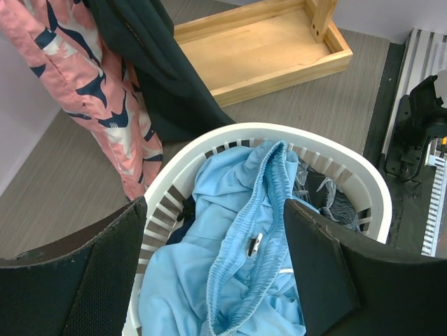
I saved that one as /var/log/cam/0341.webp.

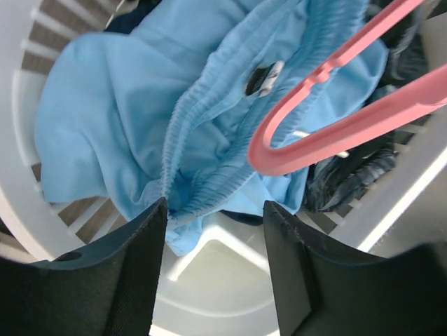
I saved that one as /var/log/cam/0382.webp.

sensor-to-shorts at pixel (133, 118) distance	21.6 cm
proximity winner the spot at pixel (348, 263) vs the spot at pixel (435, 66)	The spot at pixel (348, 263)
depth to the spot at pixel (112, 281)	6.9 cm
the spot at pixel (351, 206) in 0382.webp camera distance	25.8 cm
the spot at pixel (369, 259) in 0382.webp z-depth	6.9 cm
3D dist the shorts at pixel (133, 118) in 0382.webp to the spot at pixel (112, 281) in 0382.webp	16.7 cm
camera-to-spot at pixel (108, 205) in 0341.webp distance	57.5 cm
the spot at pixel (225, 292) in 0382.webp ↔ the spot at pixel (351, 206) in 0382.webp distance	15.1 cm
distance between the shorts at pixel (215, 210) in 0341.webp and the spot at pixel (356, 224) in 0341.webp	21.3 cm
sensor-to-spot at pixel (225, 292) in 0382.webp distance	27.9 cm
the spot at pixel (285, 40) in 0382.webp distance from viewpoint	24.1 cm
